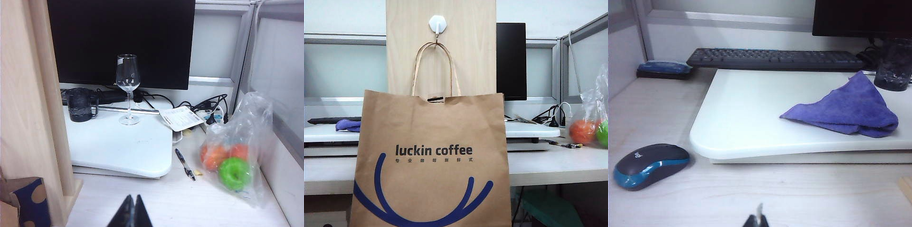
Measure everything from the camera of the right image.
Prompt: width of the mouse at pixel <647, 165>? Roughly is fine. Say it as you would aloud.
Response: five centimetres

Prompt: Distance of the mouse at pixel <647, 165> relative to the purple cloth at pixel <846, 108>? Roughly is fine. Say it as you would aloud.
Response: twenty-nine centimetres

Prompt: Depth of the purple cloth at pixel <846, 108> from the viewer? Roughly is fine. Say it as you would aloud.
Response: thirty-seven centimetres

Prompt: How far away does the mouse at pixel <647, 165> sit from the point where this was shot? Roughly is fine. Say it as you would aloud.
Response: thirty-one centimetres

